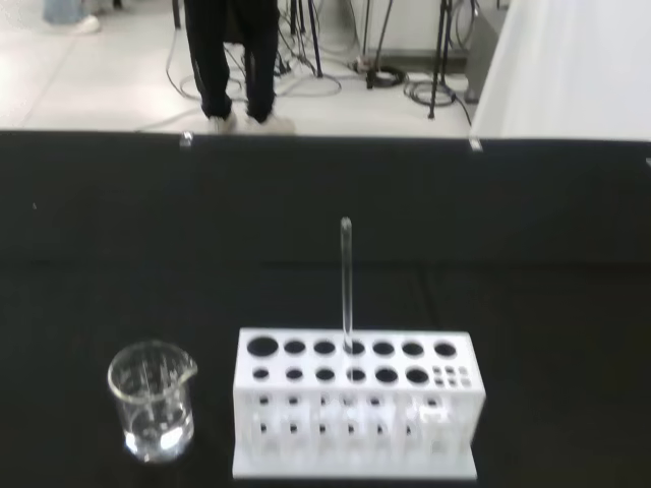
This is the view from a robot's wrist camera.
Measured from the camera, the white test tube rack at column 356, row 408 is 573 millimeters away.
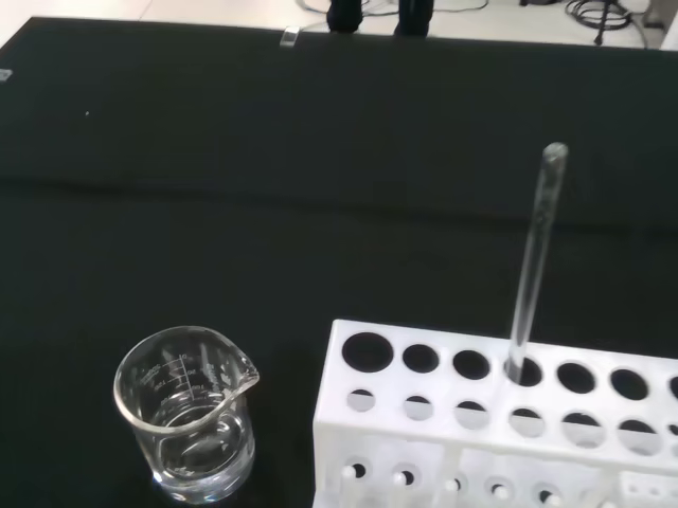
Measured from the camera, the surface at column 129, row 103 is 718 millimeters away.
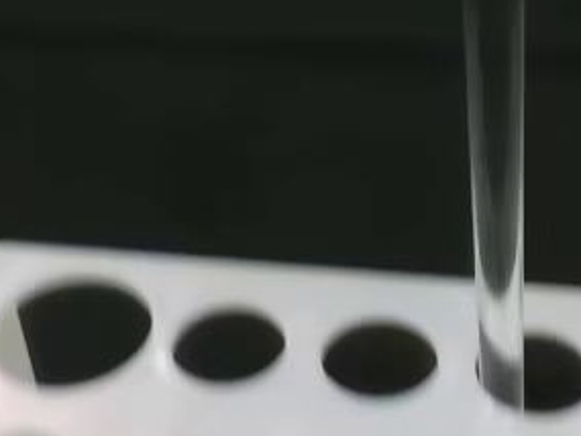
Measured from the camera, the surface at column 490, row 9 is 165 millimeters away.
